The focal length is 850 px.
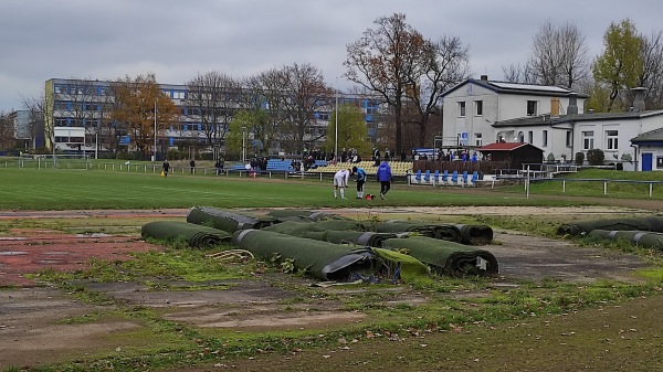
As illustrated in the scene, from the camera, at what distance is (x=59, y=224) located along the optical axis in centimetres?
2453

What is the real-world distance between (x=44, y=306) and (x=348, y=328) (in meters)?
4.18

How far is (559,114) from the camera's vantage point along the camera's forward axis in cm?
7969

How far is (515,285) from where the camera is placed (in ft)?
45.9

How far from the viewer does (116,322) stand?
1009 centimetres

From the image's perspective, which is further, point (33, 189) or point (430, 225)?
point (33, 189)

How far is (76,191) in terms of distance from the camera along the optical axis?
42156 mm

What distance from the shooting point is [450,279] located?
14.2m

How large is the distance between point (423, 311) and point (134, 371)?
4517mm

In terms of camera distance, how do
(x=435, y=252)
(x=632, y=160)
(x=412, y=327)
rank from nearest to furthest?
(x=412, y=327) → (x=435, y=252) → (x=632, y=160)

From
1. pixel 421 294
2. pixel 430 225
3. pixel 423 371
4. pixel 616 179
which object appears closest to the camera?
pixel 423 371

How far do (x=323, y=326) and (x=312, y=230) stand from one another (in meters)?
8.41

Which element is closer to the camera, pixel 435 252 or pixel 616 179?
pixel 435 252

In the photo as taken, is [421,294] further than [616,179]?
No

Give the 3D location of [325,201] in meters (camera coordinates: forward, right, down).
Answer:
(37.44, -0.27, 0.68)

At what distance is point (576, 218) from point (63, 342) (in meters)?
24.1

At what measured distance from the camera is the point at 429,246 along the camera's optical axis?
15.5 metres

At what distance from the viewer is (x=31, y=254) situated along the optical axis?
1711cm

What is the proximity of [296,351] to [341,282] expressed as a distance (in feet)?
16.3

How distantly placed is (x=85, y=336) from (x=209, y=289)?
3.74 meters

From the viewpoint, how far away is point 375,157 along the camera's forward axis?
7819cm

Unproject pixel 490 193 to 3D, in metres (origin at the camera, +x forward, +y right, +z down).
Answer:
(49.94, 9.29, 0.45)

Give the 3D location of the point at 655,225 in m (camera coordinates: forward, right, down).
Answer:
(23.02, 8.76, 1.07)
